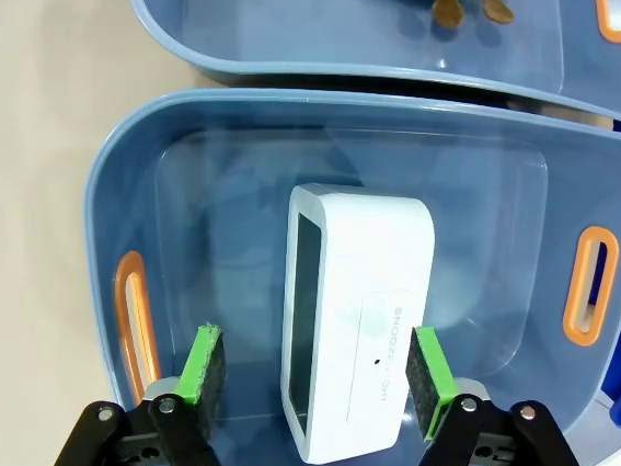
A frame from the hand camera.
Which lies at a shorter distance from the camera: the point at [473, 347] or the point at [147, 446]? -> The point at [147, 446] is closer.
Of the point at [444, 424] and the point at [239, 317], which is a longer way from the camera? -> The point at [239, 317], by depth.
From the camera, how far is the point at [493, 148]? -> 21.6 cm from the camera.
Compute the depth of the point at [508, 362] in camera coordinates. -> Somewhere near 24.7 cm.
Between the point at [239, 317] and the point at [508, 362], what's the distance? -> ~18.7 cm
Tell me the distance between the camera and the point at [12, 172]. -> 15.8 cm or so.
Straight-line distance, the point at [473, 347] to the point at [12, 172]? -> Best guess: 28.8 cm.
